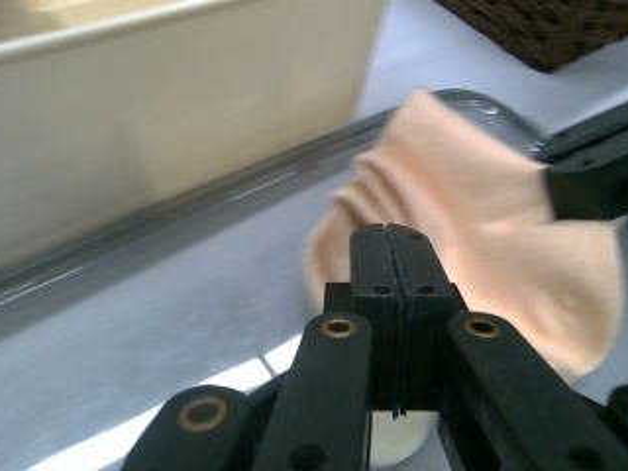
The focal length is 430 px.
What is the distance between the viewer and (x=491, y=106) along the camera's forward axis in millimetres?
216

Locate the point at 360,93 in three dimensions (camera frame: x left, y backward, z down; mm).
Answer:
(-21, -192, -64)

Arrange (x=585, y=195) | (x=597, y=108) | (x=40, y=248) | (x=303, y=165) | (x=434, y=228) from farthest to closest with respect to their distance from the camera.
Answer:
1. (x=597, y=108)
2. (x=303, y=165)
3. (x=40, y=248)
4. (x=434, y=228)
5. (x=585, y=195)

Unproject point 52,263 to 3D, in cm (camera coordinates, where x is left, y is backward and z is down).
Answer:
(8.8, -15.0, 1.0)

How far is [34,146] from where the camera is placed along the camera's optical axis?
0.392 ft

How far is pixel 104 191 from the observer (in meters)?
0.146

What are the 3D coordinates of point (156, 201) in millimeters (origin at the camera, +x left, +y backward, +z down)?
(59, -164, -13)

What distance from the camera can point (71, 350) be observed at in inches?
5.38

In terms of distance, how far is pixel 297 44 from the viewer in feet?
0.479

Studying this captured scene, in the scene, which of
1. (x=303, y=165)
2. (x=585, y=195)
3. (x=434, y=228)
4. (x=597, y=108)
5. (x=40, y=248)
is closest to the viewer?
(x=585, y=195)

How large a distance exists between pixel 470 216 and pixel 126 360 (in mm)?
115

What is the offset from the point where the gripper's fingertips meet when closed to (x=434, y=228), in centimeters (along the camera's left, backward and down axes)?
(-2.0, -1.5, -1.0)

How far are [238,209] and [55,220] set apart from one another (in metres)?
0.061

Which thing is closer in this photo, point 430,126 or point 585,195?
point 585,195

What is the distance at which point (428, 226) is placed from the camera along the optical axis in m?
0.128

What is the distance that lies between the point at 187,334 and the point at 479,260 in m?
0.096

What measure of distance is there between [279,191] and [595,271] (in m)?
0.116

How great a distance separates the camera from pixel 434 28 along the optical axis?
0.260 metres

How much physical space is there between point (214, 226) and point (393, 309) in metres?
0.113

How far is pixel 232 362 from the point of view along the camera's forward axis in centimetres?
13.8

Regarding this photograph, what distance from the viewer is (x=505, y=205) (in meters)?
0.118

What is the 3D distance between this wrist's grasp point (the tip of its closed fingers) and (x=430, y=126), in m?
0.048

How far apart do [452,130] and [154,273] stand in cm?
11.1

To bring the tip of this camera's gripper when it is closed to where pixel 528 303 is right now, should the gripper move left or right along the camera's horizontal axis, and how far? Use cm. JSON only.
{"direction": "right", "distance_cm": 4.4}

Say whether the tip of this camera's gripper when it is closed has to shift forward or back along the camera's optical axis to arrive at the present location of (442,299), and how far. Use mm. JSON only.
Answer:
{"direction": "back", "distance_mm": 48}

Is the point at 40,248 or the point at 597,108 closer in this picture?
the point at 40,248
